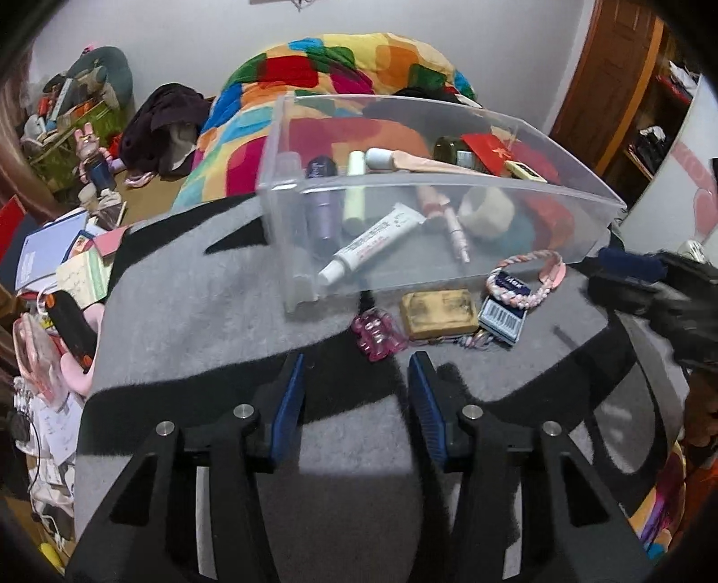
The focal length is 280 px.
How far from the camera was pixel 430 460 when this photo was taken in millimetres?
102

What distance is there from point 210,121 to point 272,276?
25.14 inches

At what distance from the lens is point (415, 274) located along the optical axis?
151 millimetres

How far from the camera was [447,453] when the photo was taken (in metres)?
0.06

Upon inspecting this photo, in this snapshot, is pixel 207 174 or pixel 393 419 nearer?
pixel 393 419

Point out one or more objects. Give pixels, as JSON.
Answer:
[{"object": "wooden door", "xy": [601, 90]}]

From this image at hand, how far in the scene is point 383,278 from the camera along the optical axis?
0.486 feet

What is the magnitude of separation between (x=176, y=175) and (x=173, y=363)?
0.77 meters

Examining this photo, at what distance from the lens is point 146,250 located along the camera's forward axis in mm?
165

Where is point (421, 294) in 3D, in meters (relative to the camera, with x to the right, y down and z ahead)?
(0.033, 0.003, 0.146)

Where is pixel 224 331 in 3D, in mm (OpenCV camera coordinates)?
(-71, 22, 132)

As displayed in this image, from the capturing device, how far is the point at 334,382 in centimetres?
12.2

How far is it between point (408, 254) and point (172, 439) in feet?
0.41

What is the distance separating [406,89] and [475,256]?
0.69 metres

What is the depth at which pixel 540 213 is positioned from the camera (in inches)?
5.03

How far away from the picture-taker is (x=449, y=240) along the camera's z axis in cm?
13.3

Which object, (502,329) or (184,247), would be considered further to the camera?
(184,247)

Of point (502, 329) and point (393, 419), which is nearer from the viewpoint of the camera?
point (393, 419)
